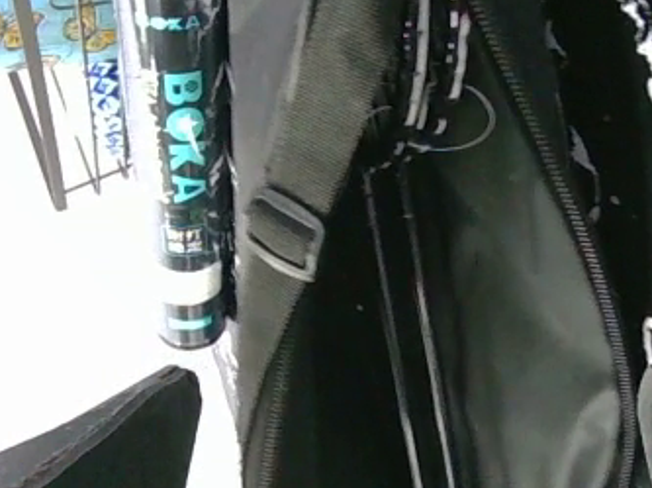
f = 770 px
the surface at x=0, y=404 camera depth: 0.846 meters
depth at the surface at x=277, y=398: 0.218 meters
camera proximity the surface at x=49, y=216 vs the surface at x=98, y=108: The surface at x=98, y=108
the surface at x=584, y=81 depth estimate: 0.214 meters
